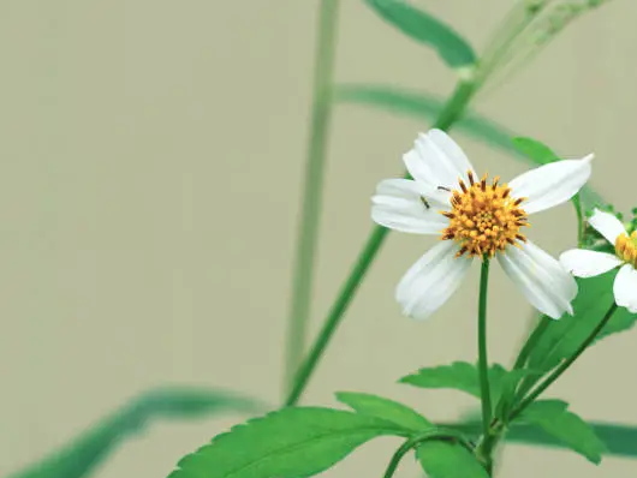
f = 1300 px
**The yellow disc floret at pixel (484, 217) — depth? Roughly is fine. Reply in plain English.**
156 millimetres.

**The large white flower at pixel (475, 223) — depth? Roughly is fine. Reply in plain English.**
157 millimetres.

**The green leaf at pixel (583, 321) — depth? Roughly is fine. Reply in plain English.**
168 millimetres.

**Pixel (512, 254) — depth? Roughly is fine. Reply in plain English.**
157 millimetres.

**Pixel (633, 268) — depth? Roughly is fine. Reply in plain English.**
156 millimetres.

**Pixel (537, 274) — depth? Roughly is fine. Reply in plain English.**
153 millimetres.

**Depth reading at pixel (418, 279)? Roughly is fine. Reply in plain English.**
Approximately 154 millimetres.

